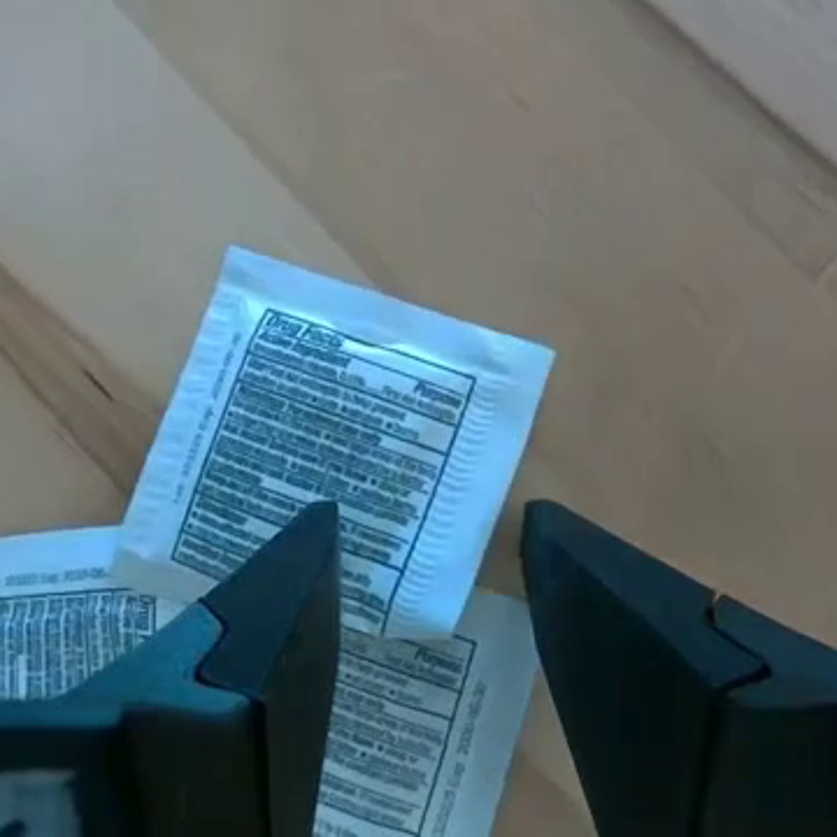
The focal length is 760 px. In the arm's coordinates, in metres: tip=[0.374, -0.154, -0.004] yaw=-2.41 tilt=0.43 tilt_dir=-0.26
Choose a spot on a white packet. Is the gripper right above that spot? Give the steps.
White packet: at (359, 398)
Where the gripper would land: (451, 541)
Gap right in the picture ≈ -0.014 m
Gap up in the picture ≈ 0.020 m
Picture right, in the arm's axes = (cos(yaw), sin(yaw)) = (cos(-2.41), sin(-2.41)) = (-0.744, -0.668)
Picture up, in the arm's axes = (-sin(yaw), cos(yaw)) = (0.668, -0.744)
Move = gap right * picture right + gap up * picture up = -0.014 * (-0.744, -0.668) + 0.020 * (0.668, -0.744) = (0.024, -0.006) m
New position = tip + move = (0.374, -0.154) + (0.024, -0.006) = (0.398, -0.160) m
Length of the move = sqrt(0.024^2 + (-0.006)^2) = 0.025 m
Lined up (within 0.02 m)? 0.025 >= 0.02, so no
